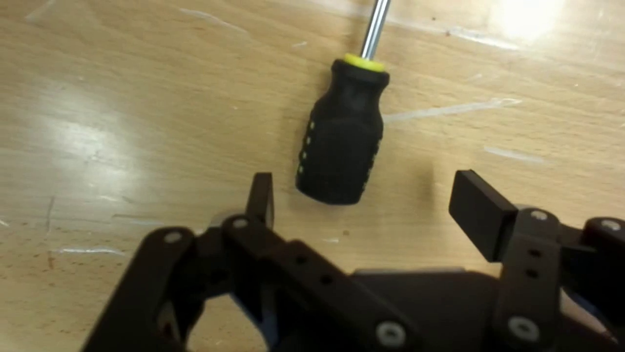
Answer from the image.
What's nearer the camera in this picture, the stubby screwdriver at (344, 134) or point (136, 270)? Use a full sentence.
Comparing how far the stubby screwdriver at (344, 134) and point (136, 270) are from the camera, the nearer is point (136, 270).

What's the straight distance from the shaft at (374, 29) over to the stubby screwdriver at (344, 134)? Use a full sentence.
The distance separating the shaft at (374, 29) and the stubby screwdriver at (344, 134) is roughly 40 millimetres.

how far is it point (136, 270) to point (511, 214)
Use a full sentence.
Taking depth into account, point (136, 270) and point (511, 214) are 115 millimetres apart.

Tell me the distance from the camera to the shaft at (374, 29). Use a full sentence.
The range from the camera to the shaft at (374, 29) is 132 millimetres.

